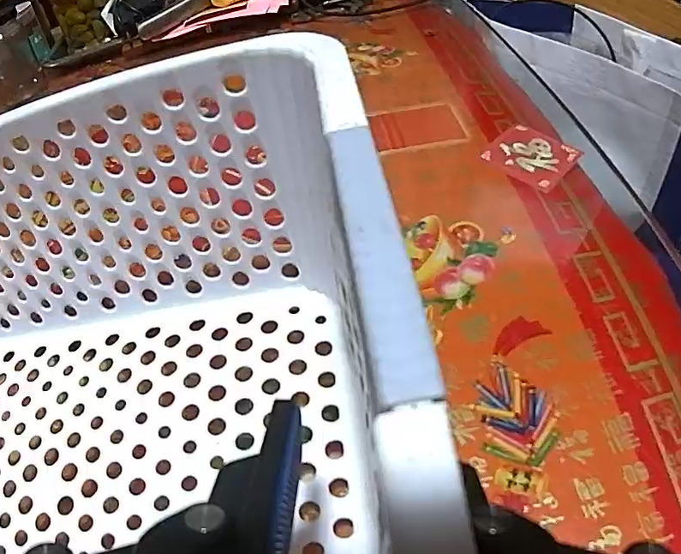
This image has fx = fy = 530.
- The point at (471,13) vs the point at (669,159), which is nearer the lens?
Options: the point at (669,159) | the point at (471,13)
- the point at (669,159)
- The point at (391,353) vs the point at (552,30), which is nearer the lens?
Options: the point at (552,30) | the point at (391,353)
- the point at (391,353)
- The point at (101,490) vs the point at (376,349), which is nearer the lens?
Options: the point at (376,349) | the point at (101,490)
- the point at (376,349)
- Calculate the distance from the point at (471,13) to the point at (391,353).
Options: 19.3 inches | 36.1 inches
- 19.3 inches
- Range to the point at (680,435)?
Options: 7.1 inches | 3.4 inches
- 7.1 inches
- Measure the point at (552,30) to the point at (680,435), straight line.
Options: 9.1 inches | 4.2 inches | 19.9 inches | 1.9 inches
- 19.9 inches
